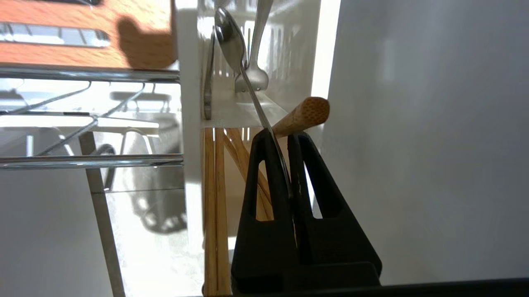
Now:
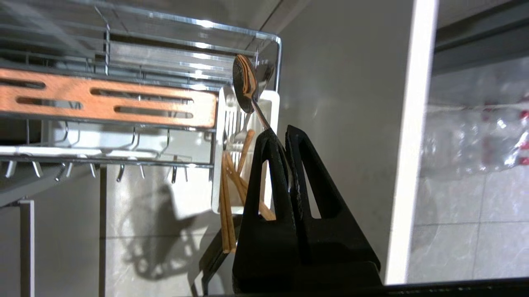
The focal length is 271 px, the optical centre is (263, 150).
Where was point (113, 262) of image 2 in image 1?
[116, 215]
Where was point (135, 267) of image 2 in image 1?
[143, 220]
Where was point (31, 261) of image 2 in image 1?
out of view
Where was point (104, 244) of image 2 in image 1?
[104, 198]
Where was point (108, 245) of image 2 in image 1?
[109, 199]
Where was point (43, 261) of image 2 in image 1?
out of view
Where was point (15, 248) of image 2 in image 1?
out of view
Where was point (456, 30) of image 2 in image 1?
out of view
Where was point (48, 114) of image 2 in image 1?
out of view
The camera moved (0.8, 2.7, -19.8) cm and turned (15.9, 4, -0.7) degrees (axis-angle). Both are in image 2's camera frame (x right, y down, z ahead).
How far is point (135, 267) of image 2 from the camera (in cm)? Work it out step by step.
In image 1: (143, 220)
Lens distortion: small
Corrected for the turn = (143, 220) rotated by (-15.9, -4, 0.7) degrees = (101, 312)
Disparity in y = 312 - 267 = 45 px
Pixels from centre = 312 - 150 = 162 px
Depth = (focal length × move down - pixels from centre × move ahead) / disparity = (271 × 2.7 - 162 × (-19.8)) / 45 = (731.7 - (-3207.6)) / 45 = 3939.3 / 45 = 87.5 cm
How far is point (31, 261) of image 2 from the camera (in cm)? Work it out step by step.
In image 1: out of view, so can't triangulate
Depth ≈ 42.8 cm
